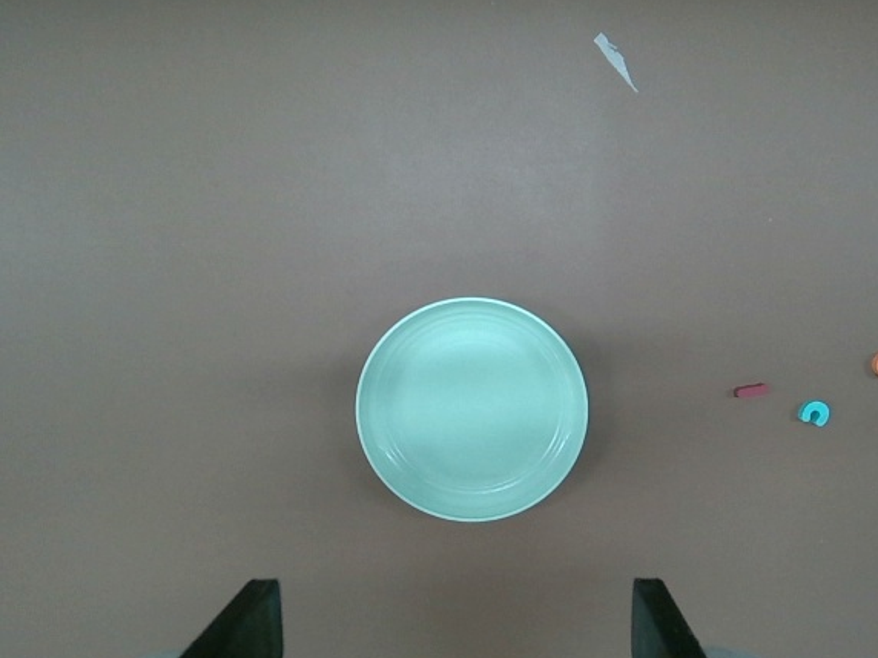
Tell me how much farther the gripper must advance to line up with the green plate at (472, 410). Report lengths in mm. Roughly is fine.
=> Roughly 363 mm.
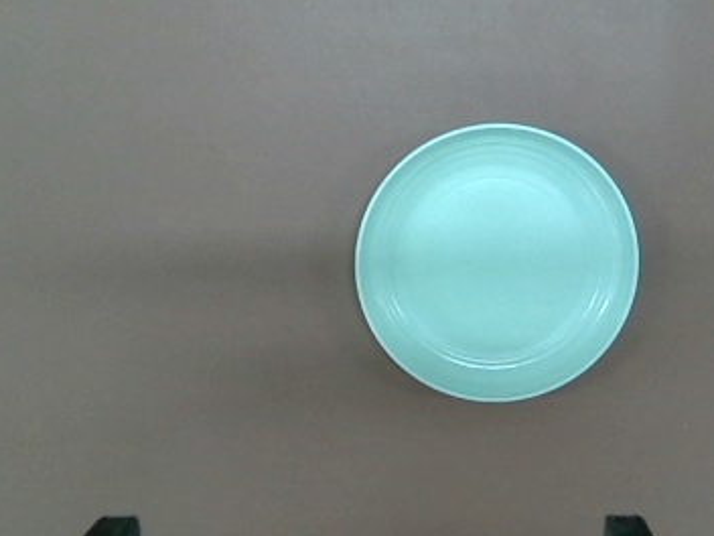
Tell me how much farther the gripper must advance to line up with the green plate at (495, 262). Report lengths in mm. Roughly is fine.
=> Roughly 405 mm.
